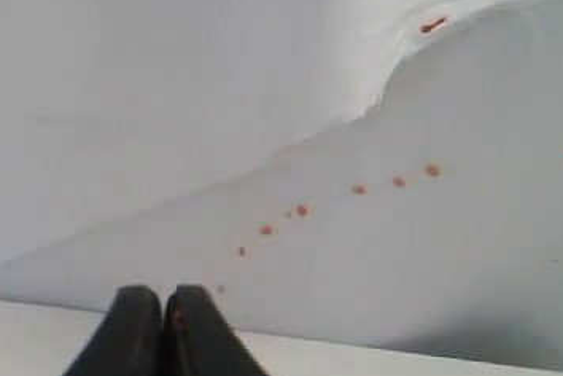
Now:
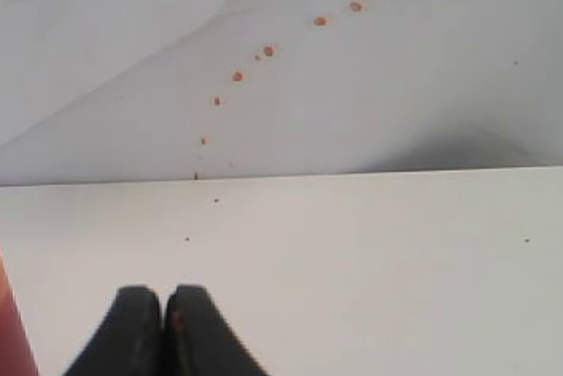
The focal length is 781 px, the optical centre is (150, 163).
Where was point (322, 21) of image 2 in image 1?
[361, 190]
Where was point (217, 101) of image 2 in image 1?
[241, 251]
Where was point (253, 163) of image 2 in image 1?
[272, 319]
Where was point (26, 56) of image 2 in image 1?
[53, 177]
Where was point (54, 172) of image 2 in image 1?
[63, 295]
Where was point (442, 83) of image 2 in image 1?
[480, 271]
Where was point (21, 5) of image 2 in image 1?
[56, 127]
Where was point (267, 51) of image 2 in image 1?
[300, 211]
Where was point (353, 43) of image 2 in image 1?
[391, 217]
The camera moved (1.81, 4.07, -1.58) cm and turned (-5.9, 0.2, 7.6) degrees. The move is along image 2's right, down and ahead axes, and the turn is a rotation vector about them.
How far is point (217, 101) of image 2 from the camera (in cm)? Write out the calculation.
Same point in image 1: (241, 251)
Lens distortion: small
With the camera's turn undone = (241, 251) rotated by (5.9, -0.2, -7.6) degrees = (243, 158)
Parallax in y = 158 − 101 = 57 px
Pixels from centre = 158 − 163 = -5 px
Depth = (focal length × move down − pixels from centre × move ahead) ÷ parallax = (781 × 4.07 − (-5) × (-1.58)) ÷ 57 = (3178.67 − 7.9) ÷ 57 = 3170.77 ÷ 57 = 55.6 cm
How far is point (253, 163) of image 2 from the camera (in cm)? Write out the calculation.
Same point in image 1: (272, 319)
Lens distortion: small
With the camera's turn undone = (272, 319) rotated by (5.9, -0.2, -7.6) degrees = (282, 220)
Parallax in y = 220 − 163 = 57 px
Pixels from centre = 220 − 163 = 57 px
Depth = (focal length × move down − pixels from centre × move ahead) ÷ parallax = (781 × 4.07 − 57 × (-1.58)) ÷ 57 = (3178.67 − (-90.06)) ÷ 57 = 3268.73 ÷ 57 = 57.3 cm
